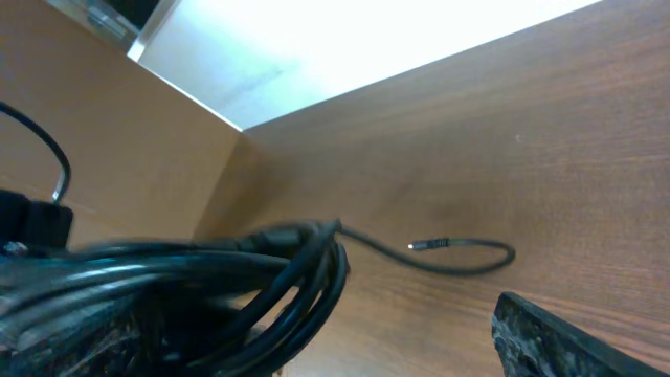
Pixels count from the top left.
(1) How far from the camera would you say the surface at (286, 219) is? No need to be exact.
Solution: 71 cm.
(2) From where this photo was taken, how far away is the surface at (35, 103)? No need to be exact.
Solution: 80 cm.
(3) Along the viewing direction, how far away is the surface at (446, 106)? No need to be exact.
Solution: 54 cm.
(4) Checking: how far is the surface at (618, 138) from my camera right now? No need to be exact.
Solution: 35 cm.
